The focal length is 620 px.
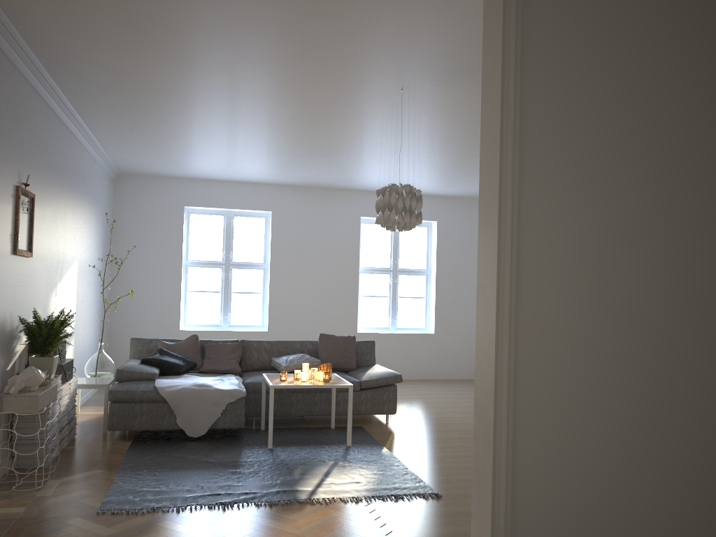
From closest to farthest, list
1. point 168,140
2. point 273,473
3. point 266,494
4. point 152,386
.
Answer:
point 266,494
point 273,473
point 152,386
point 168,140

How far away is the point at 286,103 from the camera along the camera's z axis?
508 cm

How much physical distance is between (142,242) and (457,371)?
4.96 m

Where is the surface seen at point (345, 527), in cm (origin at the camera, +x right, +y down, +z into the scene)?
(-7, 132, 329)

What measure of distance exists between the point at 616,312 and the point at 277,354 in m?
4.88

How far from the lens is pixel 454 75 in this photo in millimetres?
4328

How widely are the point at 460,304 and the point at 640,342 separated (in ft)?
24.7

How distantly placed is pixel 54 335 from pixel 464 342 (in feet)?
21.1

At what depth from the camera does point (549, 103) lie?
6.43 ft

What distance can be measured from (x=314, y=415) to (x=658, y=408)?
4.13 meters

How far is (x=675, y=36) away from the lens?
208 cm

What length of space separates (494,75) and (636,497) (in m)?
1.43

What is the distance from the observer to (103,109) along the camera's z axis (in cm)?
538

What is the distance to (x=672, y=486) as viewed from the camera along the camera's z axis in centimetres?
204

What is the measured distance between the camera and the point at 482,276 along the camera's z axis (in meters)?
2.01

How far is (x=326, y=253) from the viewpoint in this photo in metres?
9.04

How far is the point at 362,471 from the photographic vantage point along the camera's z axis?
4337mm

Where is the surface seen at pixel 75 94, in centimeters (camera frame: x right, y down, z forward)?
(-228, -148, 500)

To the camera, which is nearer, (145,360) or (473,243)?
(145,360)

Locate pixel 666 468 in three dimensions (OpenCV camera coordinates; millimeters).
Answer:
(1012, 622, 2033)

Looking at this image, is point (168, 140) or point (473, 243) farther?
point (473, 243)

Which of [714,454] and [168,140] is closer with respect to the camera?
[714,454]

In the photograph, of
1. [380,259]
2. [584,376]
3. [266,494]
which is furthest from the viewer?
[380,259]
